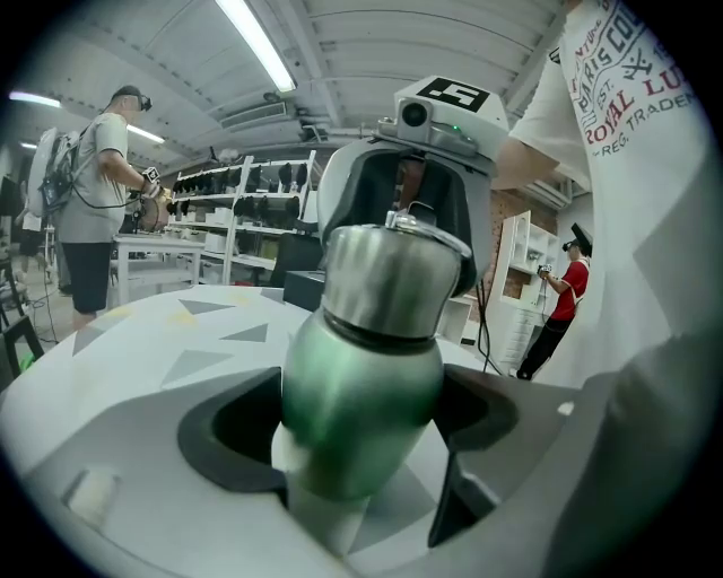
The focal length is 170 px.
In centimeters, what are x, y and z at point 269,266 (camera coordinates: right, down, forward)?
(-105.6, -20.9, 192.4)

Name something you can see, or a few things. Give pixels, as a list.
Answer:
- steel lid (389, 278)

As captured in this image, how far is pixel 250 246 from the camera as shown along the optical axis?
7.688 ft

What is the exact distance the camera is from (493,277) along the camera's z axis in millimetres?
2146

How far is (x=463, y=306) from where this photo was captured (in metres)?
1.771

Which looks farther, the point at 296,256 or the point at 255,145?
the point at 255,145

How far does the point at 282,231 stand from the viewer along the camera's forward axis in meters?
1.850

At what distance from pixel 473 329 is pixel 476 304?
1.259 feet

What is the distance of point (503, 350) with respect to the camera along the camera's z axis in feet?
5.314

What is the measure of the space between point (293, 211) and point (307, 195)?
0.876 feet

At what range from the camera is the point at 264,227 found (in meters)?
1.897

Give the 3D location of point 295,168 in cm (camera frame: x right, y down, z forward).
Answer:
(-73.1, -138.2, 173.9)

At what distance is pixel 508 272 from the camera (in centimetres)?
210.1

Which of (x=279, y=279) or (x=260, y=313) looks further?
(x=279, y=279)

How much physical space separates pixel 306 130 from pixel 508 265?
11.774 feet

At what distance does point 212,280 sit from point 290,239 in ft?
5.270

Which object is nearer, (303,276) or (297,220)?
(303,276)

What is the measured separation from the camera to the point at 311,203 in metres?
1.780
